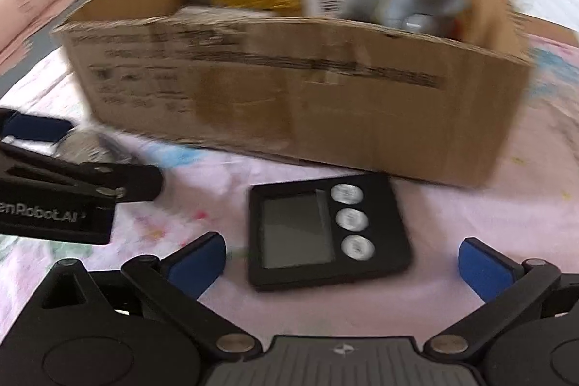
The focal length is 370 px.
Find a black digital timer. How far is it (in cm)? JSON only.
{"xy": [316, 232], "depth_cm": 15.0}
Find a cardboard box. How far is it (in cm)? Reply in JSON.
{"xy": [349, 94], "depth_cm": 14.5}
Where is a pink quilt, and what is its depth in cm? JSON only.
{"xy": [575, 195], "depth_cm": 17.0}
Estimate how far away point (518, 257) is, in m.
0.15
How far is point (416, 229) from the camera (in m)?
0.16
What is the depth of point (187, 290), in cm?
9.9
